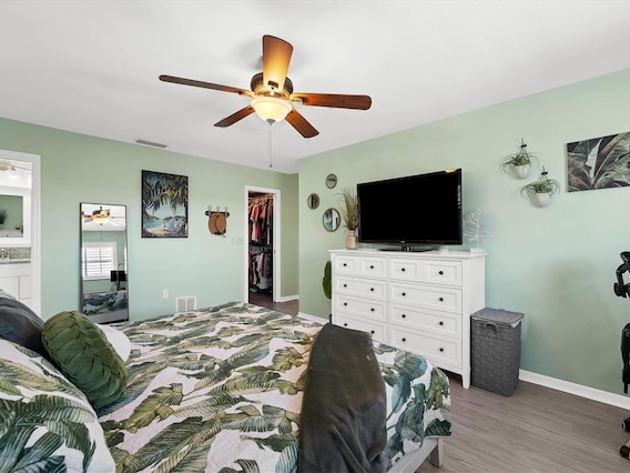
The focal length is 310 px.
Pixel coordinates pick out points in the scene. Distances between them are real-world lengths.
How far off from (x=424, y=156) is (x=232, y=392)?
3.07m

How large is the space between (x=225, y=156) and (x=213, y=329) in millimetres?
3394

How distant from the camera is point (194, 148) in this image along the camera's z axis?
443cm

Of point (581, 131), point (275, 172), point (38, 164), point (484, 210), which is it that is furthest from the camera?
point (275, 172)

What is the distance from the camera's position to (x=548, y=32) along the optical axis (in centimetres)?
185

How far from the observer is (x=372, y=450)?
1098mm

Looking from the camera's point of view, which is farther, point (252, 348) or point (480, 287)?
point (480, 287)

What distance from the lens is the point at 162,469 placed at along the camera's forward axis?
2.81ft

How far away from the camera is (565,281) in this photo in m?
2.49

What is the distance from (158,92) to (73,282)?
8.53 feet

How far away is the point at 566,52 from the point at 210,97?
2748mm

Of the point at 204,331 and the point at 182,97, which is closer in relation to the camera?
the point at 204,331

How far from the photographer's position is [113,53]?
2.15 m

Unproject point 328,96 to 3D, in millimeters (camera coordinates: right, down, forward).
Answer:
(92, -896, 1968)

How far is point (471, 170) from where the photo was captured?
303 cm

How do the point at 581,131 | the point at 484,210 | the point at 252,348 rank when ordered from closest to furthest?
the point at 252,348
the point at 581,131
the point at 484,210

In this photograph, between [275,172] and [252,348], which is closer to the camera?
[252,348]

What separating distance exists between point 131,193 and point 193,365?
3.51m

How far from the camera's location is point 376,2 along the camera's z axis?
1.64m

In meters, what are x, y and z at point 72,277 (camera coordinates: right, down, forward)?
(-2.89, 0.49, 3.79)

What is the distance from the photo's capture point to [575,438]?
1.90 metres

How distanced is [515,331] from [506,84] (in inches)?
79.7

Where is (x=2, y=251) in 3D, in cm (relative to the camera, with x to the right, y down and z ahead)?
(-412, 20, 423)
